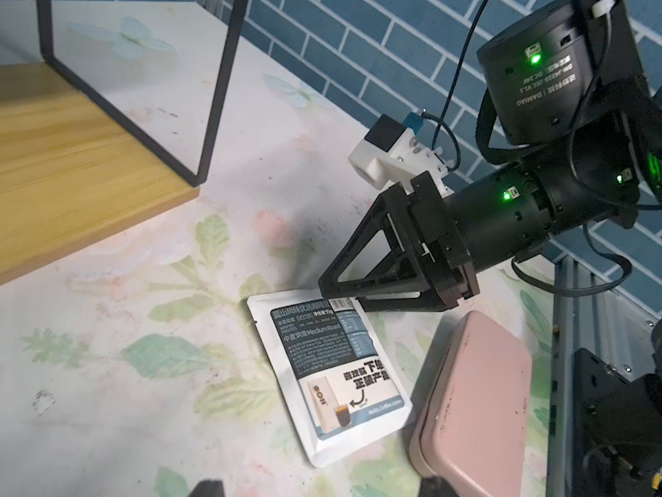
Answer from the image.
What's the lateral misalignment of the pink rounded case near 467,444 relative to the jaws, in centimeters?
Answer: right 9.8
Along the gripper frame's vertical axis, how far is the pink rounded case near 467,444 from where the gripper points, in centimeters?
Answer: down 12.8
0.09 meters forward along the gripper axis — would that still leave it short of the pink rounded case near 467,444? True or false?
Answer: true
